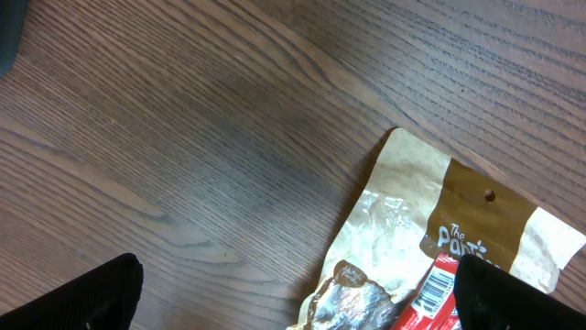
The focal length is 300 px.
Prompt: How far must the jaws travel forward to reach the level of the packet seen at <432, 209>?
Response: 8.6cm

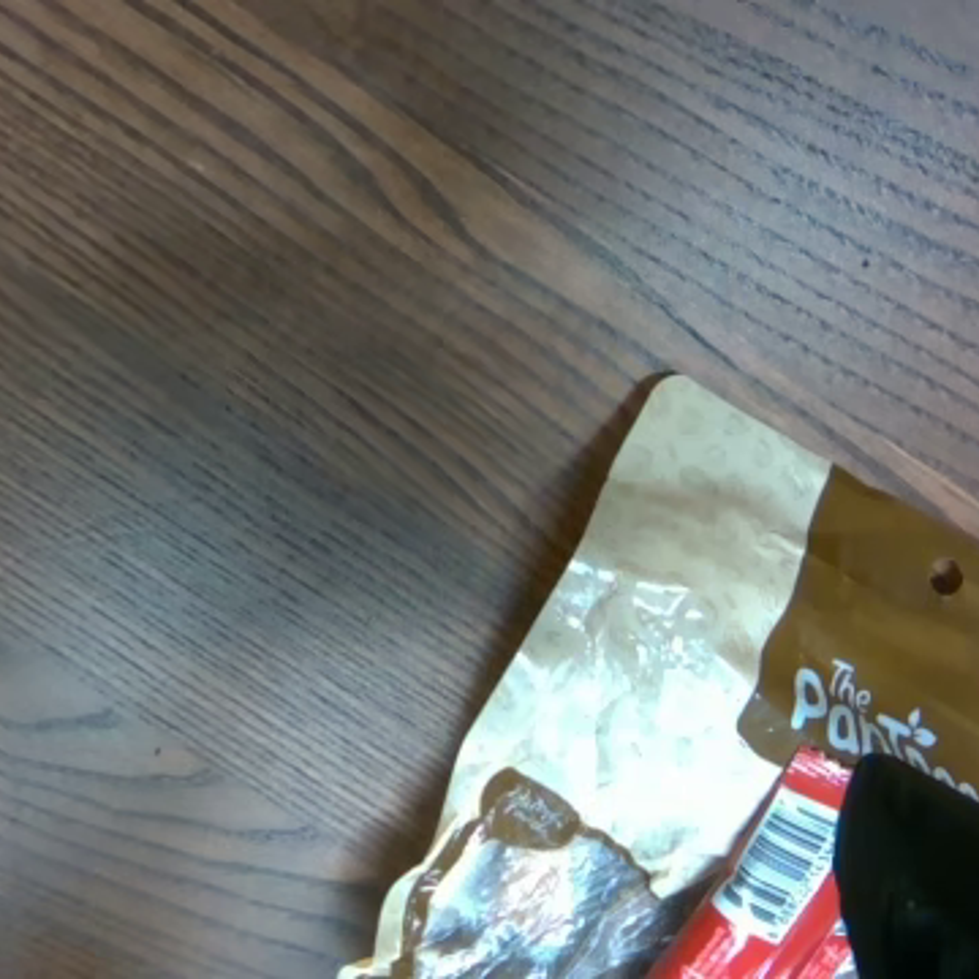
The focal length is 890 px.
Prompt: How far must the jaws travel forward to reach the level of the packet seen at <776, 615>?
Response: 8.6cm

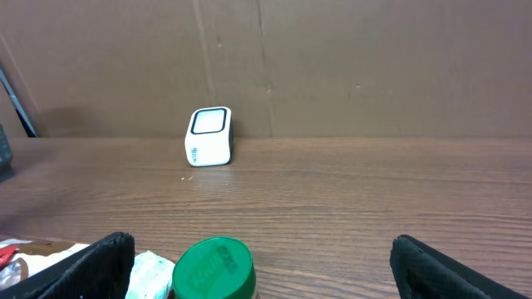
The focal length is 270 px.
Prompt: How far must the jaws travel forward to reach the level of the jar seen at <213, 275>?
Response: 7.9cm

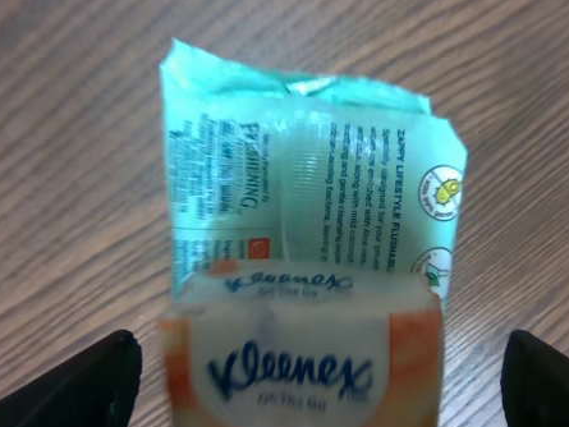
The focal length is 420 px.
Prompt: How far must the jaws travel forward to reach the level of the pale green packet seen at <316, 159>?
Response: 1.8cm

